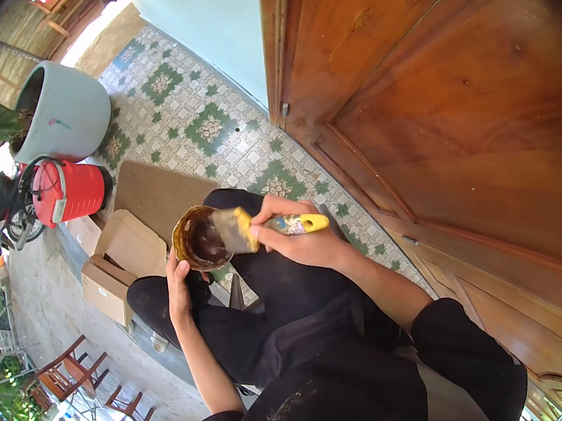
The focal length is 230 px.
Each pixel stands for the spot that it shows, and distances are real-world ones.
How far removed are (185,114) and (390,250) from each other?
1.178 metres

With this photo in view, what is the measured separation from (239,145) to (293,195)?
32.4 centimetres

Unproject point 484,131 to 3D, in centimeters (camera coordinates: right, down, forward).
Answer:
(21.7, -8.9, 16.4)

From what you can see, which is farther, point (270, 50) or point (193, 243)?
point (193, 243)

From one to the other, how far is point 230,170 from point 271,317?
0.683m

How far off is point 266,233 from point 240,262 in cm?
25.9

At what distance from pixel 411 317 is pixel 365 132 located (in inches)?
14.85

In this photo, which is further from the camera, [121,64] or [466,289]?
[121,64]

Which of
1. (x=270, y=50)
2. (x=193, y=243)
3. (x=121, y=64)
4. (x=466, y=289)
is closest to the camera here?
(x=270, y=50)

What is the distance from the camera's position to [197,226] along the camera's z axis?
48.0cm

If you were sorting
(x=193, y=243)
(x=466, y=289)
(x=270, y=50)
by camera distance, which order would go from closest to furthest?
(x=270, y=50) → (x=193, y=243) → (x=466, y=289)

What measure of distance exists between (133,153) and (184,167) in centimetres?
32.6

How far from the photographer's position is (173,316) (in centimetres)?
39.5

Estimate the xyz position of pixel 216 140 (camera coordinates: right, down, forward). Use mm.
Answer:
(-289, -312, 967)

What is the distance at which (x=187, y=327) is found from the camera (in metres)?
0.397

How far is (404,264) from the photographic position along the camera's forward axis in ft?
3.405

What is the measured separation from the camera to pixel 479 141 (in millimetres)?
183

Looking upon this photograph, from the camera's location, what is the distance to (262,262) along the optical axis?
476 millimetres

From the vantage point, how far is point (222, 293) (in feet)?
3.332

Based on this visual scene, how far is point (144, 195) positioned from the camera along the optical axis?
0.972 m

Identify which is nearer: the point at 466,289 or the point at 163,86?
the point at 466,289

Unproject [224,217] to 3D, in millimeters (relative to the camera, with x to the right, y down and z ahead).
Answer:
(-88, 10, 354)

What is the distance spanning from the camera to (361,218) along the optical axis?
1.007 metres
